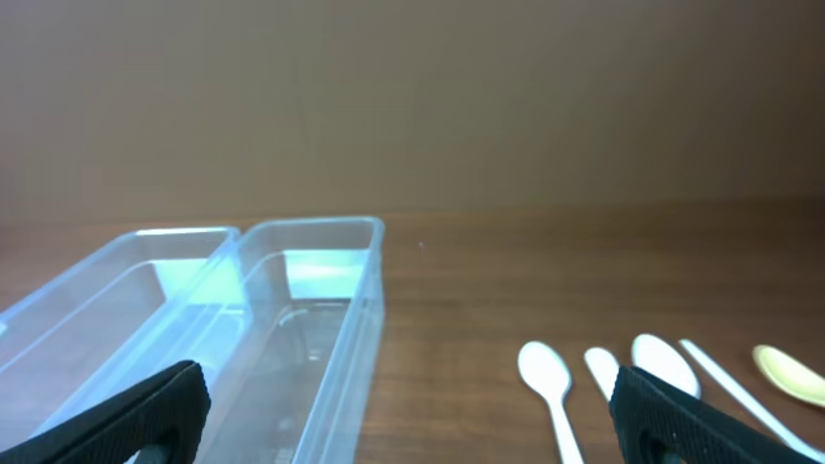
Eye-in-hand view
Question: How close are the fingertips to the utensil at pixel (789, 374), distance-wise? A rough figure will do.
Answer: About 0.35 meters from the utensil at pixel (789, 374).

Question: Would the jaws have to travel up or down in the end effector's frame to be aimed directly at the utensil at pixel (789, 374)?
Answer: You'd move down.

